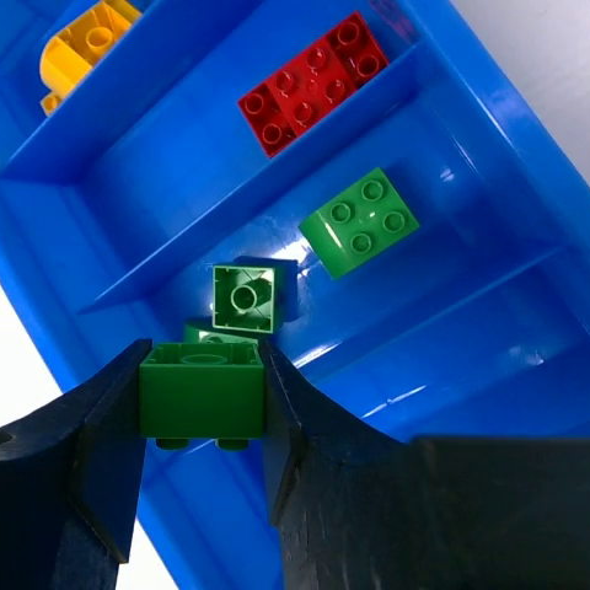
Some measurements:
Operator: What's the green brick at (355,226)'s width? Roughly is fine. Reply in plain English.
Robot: I'd say 31 millimetres.
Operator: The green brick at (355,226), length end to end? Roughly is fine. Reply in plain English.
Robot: 45 millimetres or so.
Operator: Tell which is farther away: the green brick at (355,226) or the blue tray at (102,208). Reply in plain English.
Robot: That would be the blue tray.
